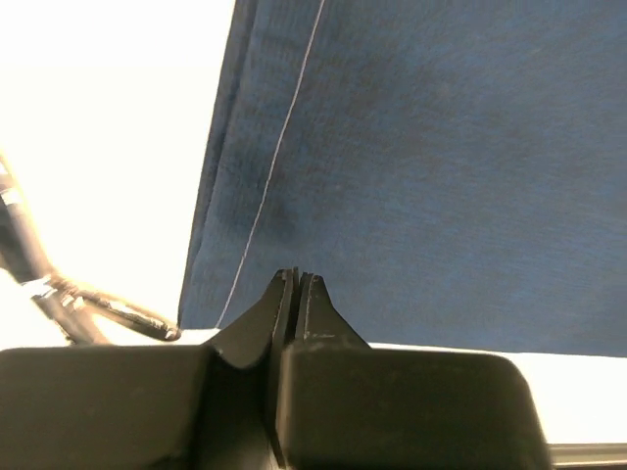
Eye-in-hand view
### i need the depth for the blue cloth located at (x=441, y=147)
about 15.2 centimetres

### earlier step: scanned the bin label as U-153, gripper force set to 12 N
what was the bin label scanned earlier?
it was U-153

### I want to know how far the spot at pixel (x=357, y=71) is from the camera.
about 12.7 centimetres

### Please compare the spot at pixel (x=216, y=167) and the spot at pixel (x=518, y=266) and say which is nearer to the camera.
the spot at pixel (x=216, y=167)

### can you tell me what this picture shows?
a close view from above a robot's black gripper, reaching toward some dark blue fabric with a pale line of stitching that lies on a bright white surface.

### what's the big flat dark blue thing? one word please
cloth

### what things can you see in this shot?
a dark blue cloth on a white surface, a blurry shiny metal object on the left, and the black gripper fingers at the bottom.

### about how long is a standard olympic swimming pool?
50 metres

